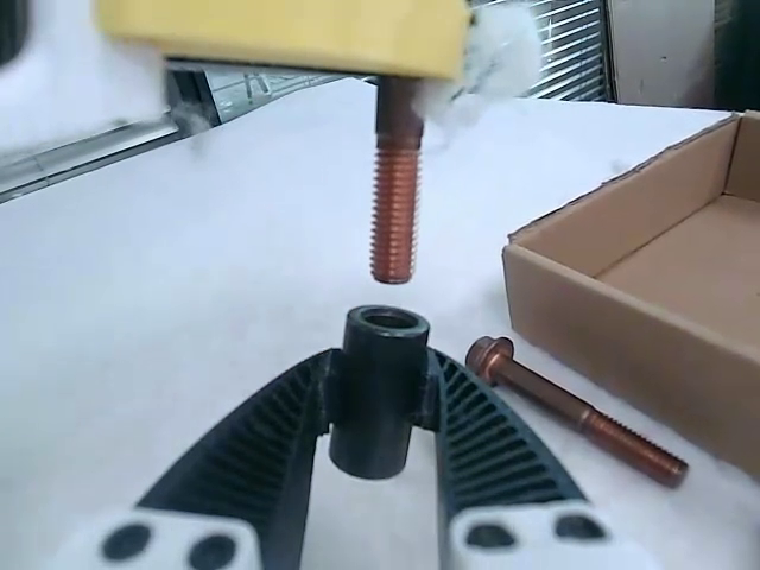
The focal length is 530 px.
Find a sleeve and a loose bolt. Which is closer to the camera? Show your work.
Sleeve: pixel (378, 405), depth ≈ 11.7 cm
Loose bolt: pixel (570, 410), depth ≈ 16.6 cm
Compare the depths: 11.7 < 16.6
Closer: sleeve
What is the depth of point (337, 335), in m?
0.231
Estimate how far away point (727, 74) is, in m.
1.343
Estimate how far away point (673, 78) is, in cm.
123.9
